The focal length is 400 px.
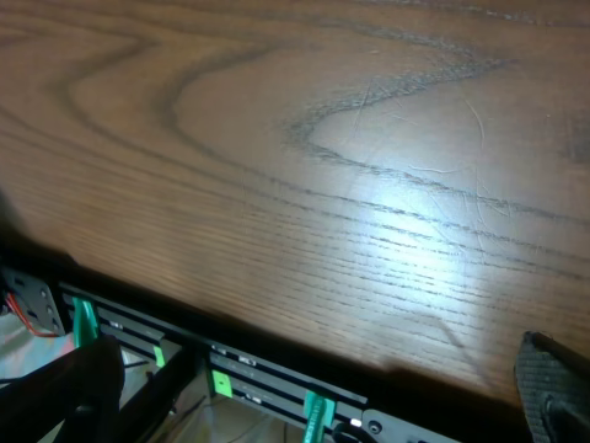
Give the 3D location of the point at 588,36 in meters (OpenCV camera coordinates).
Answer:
(0.113, -0.072, 0.146)

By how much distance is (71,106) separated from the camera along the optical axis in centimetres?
29.9

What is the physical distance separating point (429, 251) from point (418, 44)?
105 millimetres

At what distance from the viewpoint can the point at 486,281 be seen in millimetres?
207

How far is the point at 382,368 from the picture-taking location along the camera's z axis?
10.45 inches

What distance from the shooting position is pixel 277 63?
21.1 centimetres

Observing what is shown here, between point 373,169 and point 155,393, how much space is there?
0.723ft

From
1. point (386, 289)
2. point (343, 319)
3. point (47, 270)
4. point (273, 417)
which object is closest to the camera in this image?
point (386, 289)

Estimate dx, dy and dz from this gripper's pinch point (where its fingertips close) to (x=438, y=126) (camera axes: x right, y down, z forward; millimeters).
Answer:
(63, -80, 91)

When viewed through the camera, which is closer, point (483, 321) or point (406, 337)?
point (483, 321)

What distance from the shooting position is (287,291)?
27.7 centimetres

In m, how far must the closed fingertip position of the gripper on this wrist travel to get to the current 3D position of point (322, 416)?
0.211

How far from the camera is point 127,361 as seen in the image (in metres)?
0.392

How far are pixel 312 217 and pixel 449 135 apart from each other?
92mm

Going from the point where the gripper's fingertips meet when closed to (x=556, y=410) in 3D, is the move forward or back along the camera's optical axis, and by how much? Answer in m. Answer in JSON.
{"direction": "back", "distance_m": 0.019}

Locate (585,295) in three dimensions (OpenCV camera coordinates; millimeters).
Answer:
(142, 36, 186)

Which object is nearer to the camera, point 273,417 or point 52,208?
point 273,417

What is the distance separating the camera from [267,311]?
0.294m

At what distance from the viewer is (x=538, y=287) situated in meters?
0.195

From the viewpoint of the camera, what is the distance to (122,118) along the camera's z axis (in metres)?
0.280

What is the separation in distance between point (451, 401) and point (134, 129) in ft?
0.913

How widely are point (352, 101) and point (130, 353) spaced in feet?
1.036

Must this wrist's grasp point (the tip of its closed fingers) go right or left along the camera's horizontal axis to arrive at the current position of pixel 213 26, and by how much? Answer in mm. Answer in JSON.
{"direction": "left", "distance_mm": 49}

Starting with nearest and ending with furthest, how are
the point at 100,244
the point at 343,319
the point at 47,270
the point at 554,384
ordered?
the point at 554,384
the point at 343,319
the point at 100,244
the point at 47,270

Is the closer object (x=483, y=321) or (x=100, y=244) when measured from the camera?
(x=483, y=321)

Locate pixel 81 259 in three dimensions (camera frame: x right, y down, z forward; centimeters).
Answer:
(-19.8, 3.5, 38.1)

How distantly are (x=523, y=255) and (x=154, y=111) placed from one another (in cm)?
23.5
